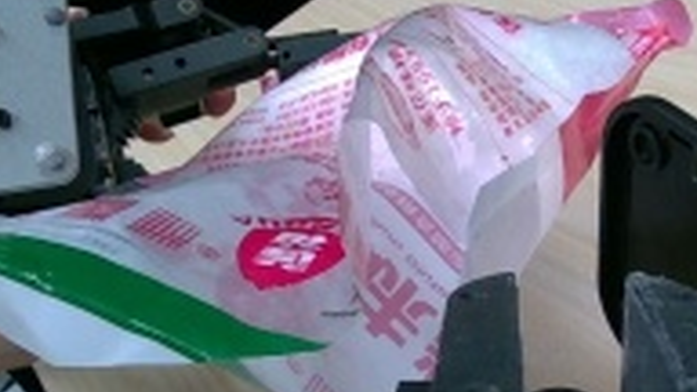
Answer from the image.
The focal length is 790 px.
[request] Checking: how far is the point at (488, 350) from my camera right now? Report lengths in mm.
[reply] 85
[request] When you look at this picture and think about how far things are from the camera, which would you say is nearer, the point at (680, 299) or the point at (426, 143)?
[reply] point at (680, 299)
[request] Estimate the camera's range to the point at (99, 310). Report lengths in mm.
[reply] 147
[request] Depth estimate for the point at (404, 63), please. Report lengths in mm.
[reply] 173
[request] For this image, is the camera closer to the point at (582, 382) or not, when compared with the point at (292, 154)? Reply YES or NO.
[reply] NO
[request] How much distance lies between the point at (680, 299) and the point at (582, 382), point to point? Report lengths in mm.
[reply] 204
